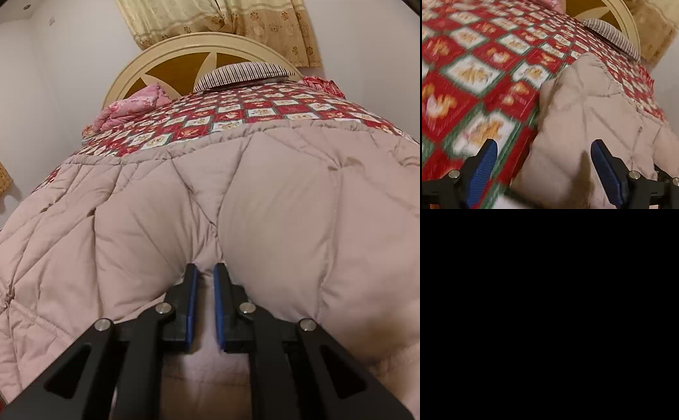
Along the camera's viewing axis, the striped pillow at (613, 35) is 1284 millimeters out.
The distance from the camera to the point at (666, 20) exceeds that to the point at (469, 16) by 911 millimeters.
The depth at the point at (481, 58) is 285 millimeters.
Between the point at (634, 41) and the point at (525, 41), the one more in the foreground is the point at (525, 41).
The actual distance between the striped pillow at (613, 35) and the point at (525, 41) is close to 1142 millimeters.
Between the point at (517, 172) and the point at (570, 35), the one that comes first in depth is the point at (517, 172).
